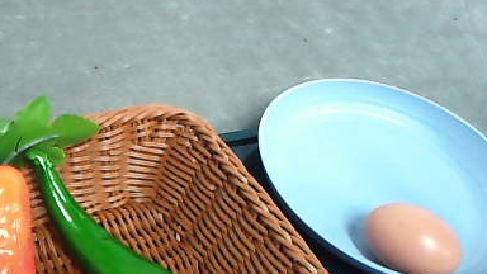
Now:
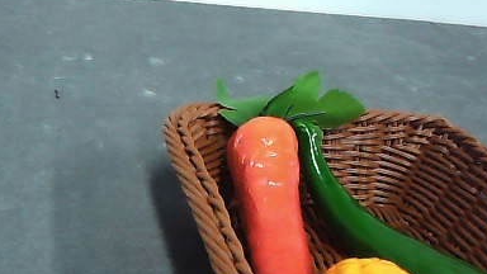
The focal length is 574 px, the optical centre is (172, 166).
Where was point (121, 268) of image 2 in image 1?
out of view
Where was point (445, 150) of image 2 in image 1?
[188, 143]
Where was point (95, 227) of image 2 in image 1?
out of view
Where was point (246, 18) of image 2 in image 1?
out of view
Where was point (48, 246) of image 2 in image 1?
out of view
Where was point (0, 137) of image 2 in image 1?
out of view
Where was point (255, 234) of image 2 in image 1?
out of view
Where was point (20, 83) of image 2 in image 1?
out of view
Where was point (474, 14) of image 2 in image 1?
out of view
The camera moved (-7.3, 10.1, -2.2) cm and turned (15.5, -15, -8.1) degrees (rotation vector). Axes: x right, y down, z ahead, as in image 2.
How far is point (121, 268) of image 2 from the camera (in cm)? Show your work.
Same point in image 1: out of view, so can't triangulate
Depth ≈ 31.1 cm
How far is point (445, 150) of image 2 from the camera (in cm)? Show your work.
Same point in image 1: (188, 143)
Lens distortion: small
With the camera's turn undone = (188, 143) rotated by (-15.5, 15, 8.1) degrees = (338, 318)
Parallax in y = 318 - 150 = 168 px
Pixels from centre = 318 - 166 = 152 px
Depth = (focal length · move down - pixels from centre · move ahead) / parallax = (574 · 10.1 - 152 · (-2.2)) / 168 = (5797.4 - (-334.4)) / 168 = 6131.8 / 168 = 36.5 cm
